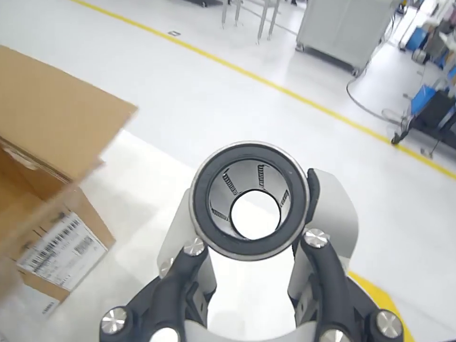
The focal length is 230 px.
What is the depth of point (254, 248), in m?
0.09
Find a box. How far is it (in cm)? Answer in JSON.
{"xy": [38, 127], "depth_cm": 26.5}
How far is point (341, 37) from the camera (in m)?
2.57
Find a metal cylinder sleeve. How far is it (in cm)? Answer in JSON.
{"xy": [240, 168], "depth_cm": 10.4}
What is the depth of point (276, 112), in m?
1.85
